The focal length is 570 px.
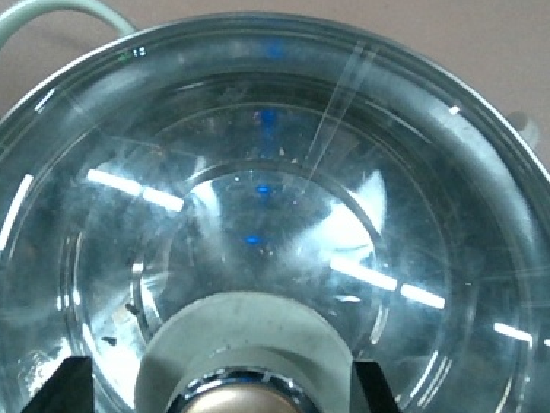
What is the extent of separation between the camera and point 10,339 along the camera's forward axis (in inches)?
8.74

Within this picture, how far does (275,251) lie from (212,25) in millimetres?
131

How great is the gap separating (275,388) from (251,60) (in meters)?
0.111

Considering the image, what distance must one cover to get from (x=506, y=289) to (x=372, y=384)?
11.2 centimetres

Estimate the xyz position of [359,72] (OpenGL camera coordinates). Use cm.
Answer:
(3.0, 4.7, -19.9)

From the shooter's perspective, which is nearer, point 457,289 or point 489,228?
point 489,228

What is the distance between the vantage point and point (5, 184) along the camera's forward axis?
198 mm

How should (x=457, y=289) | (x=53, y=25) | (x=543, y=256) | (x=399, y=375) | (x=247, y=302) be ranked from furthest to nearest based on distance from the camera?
(x=53, y=25), (x=399, y=375), (x=457, y=289), (x=543, y=256), (x=247, y=302)

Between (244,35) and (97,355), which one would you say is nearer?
(244,35)

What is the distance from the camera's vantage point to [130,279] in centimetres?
27.0

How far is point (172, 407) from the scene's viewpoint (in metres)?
0.144

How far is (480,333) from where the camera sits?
247 mm

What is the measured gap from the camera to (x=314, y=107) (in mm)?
225

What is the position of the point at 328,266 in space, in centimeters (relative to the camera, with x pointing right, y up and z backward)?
(2.7, -3.0, -28.6)

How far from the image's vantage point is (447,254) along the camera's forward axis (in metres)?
0.255

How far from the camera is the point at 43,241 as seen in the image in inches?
8.80

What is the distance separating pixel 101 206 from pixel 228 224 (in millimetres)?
66

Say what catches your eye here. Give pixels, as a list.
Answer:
- lid glass (267, 197)
